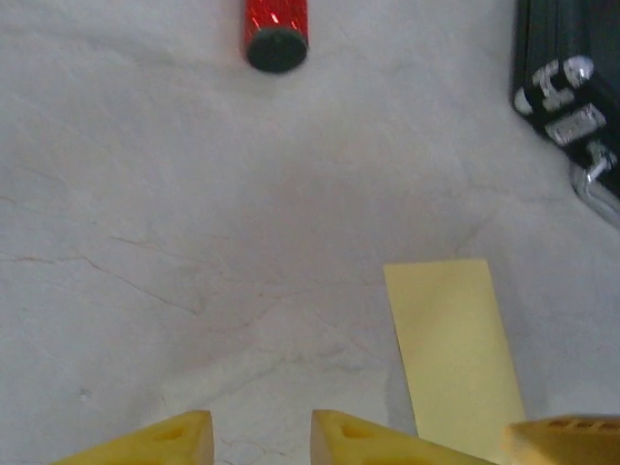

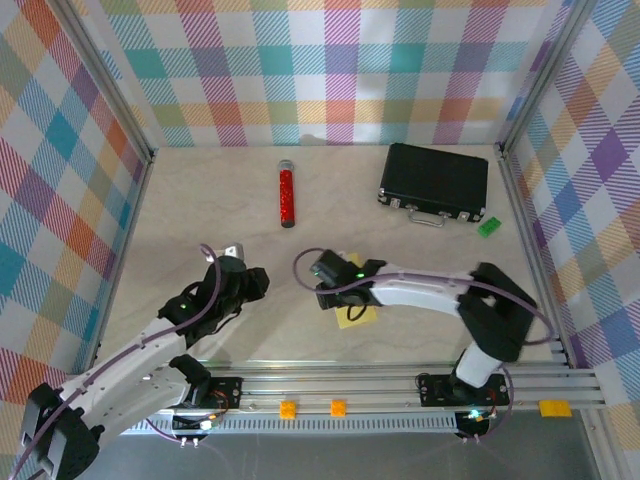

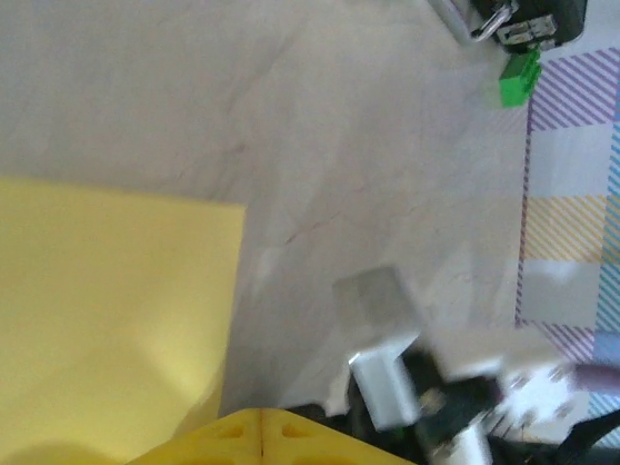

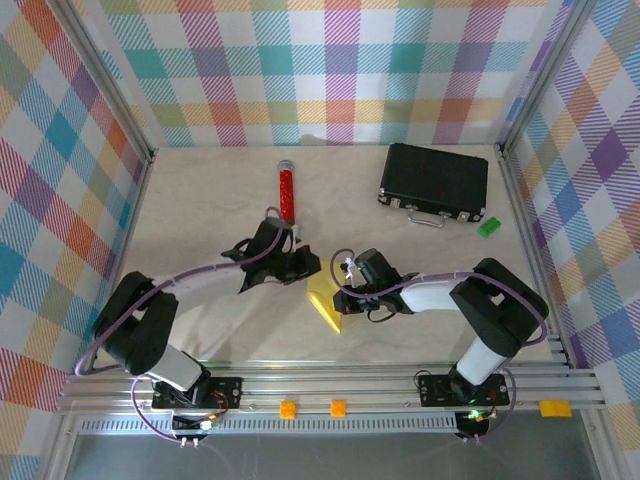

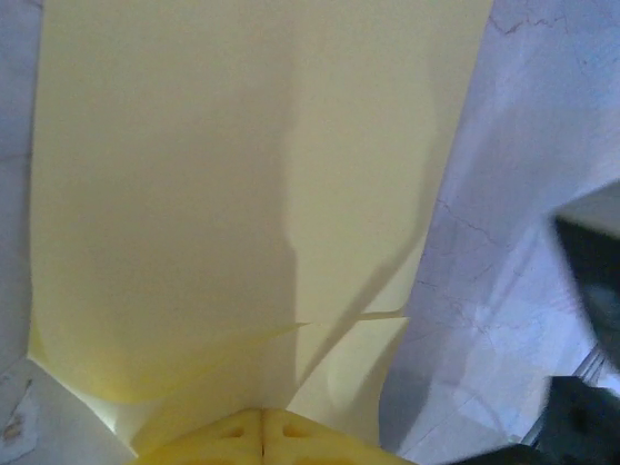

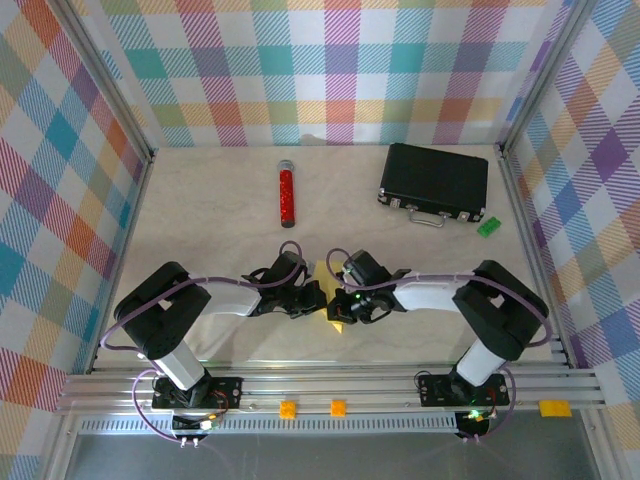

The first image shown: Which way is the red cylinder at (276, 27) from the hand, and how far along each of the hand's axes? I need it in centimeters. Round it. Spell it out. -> one centimetre to the right, then nine centimetres up, then twenty-two centimetres forward
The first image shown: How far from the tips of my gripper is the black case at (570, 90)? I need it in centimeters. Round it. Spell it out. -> forty-four centimetres
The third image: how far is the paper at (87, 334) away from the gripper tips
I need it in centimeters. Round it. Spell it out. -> eight centimetres
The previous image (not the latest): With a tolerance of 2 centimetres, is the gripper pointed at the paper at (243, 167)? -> nope
